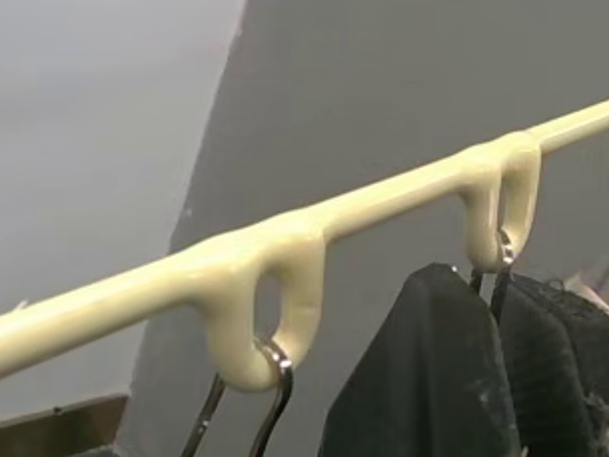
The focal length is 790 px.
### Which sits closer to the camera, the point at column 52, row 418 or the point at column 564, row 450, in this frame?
The point at column 564, row 450

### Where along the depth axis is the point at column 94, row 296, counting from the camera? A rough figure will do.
8 cm

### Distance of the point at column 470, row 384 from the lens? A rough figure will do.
7 cm

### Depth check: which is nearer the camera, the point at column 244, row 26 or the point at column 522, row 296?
The point at column 522, row 296

